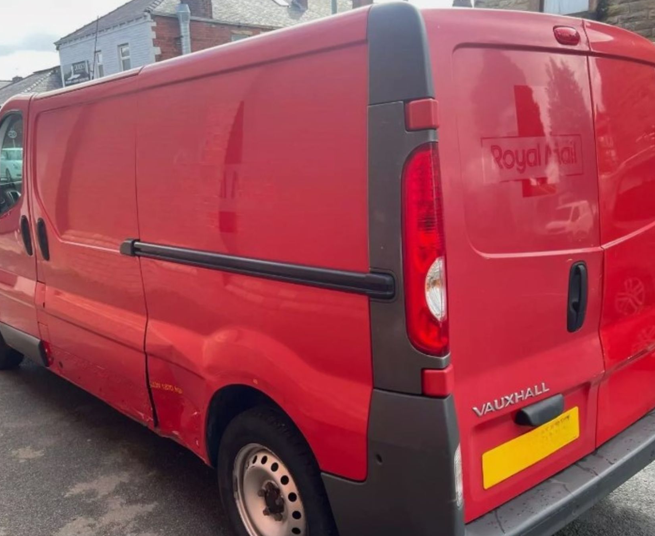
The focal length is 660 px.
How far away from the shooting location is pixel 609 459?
2.54 meters

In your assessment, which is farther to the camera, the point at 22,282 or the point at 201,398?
the point at 22,282

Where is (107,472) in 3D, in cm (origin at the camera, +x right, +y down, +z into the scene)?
(-123, 114, 363)

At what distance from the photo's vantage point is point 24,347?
4507 mm

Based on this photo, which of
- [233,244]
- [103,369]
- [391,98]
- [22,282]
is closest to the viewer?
[391,98]

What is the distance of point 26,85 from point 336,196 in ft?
146

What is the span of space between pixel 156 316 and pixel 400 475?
5.03ft

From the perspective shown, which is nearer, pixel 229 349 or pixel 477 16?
pixel 477 16

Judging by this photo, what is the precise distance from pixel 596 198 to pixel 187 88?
1.66 metres

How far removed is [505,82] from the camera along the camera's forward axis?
212cm

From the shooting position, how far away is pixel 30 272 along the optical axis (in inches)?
168

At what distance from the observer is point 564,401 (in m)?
2.40

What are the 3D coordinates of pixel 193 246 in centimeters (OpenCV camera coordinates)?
(-56, -9, 277)

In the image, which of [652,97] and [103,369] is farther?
[103,369]

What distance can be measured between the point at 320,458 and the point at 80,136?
2.26 meters

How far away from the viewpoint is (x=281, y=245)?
2.33m

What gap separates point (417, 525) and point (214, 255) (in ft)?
4.17

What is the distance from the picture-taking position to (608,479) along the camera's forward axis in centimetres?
246

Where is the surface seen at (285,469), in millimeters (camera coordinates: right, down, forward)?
(-163, 780, 2527)

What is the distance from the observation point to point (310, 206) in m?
2.21

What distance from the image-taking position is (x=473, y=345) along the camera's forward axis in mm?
2100

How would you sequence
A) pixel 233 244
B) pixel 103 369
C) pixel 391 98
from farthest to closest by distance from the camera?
1. pixel 103 369
2. pixel 233 244
3. pixel 391 98

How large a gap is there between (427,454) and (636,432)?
1.23 metres
